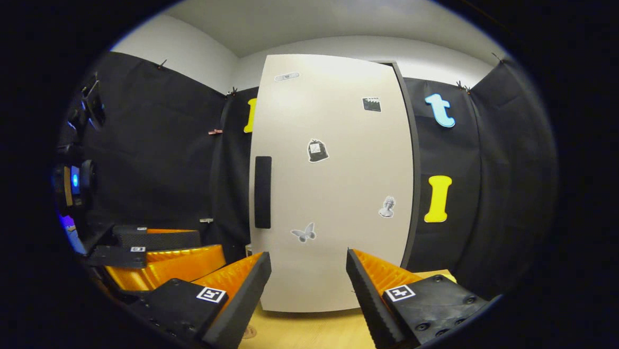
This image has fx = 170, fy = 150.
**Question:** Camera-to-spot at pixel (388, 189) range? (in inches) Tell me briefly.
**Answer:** Around 13.2 inches.

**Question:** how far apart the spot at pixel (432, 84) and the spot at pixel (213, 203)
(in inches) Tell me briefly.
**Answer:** The distance is about 71.3 inches.

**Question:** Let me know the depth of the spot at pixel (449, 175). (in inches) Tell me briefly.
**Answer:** 29.7 inches, roughly.

